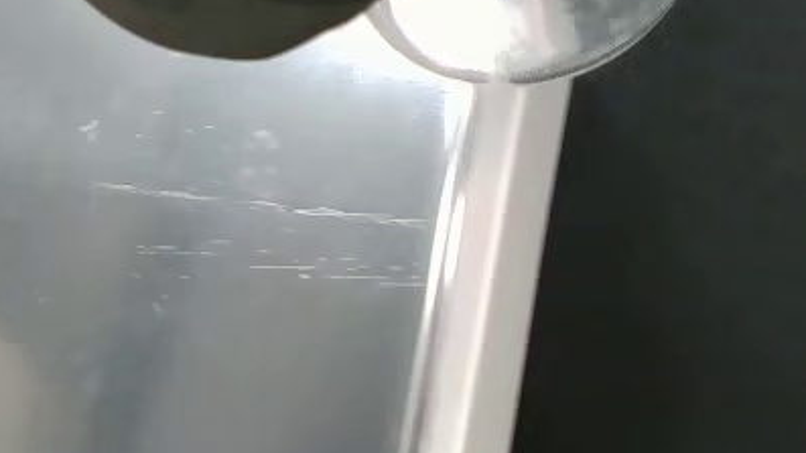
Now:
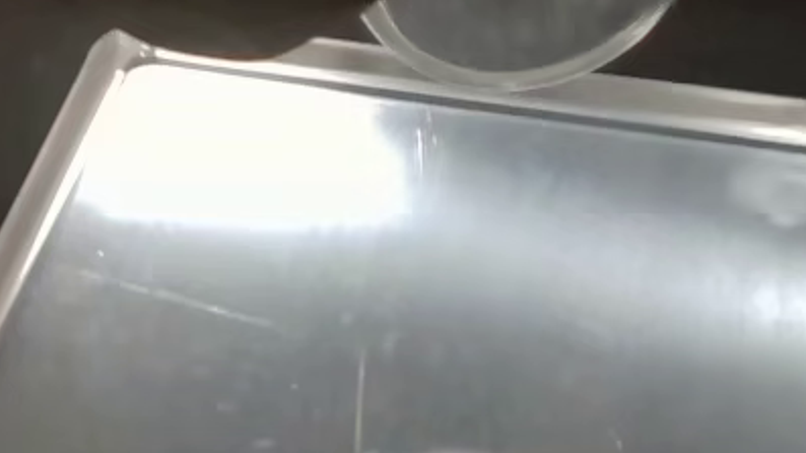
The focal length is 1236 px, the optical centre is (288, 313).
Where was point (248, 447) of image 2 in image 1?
[14, 276]
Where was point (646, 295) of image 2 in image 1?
[311, 98]
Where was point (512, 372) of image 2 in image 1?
[207, 182]
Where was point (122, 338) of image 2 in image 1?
out of view
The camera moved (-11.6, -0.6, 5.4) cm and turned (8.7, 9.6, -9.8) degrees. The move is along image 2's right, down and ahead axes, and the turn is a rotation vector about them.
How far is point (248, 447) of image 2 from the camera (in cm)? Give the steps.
Same point in image 1: (14, 276)
Lens distortion: small
With the camera's turn undone = (14, 276) rotated by (-8.7, -9.6, 9.8) degrees = (-220, 400)
Parallax in x = -220 - 248 = -468 px
Pixels from centre = -220 - 288 = -508 px
Depth = (focal length * move right - pixels from centre * move ahead) / parallax = (1236 * (-11.6) - (-508) * 5.4) / (-468) = (-14337.6 - (-2743.2)) / (-468) = -11594.4 / (-468) = 24.8 cm
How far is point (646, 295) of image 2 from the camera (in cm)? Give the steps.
Same point in image 1: (311, 98)
Lens distortion: small
With the camera's turn undone = (311, 98) rotated by (-8.7, -9.6, 9.8) degrees = (125, 276)
Parallax in x = 125 - 646 = -521 px
Pixels from centre = 125 - 288 = -163 px
Depth = (focal length * move right - pixels from centre * move ahead) / parallax = (1236 * (-11.6) - (-163) * 5.4) / (-521) = (-14337.6 - (-880.2)) / (-521) = -13457.4 / (-521) = 25.8 cm
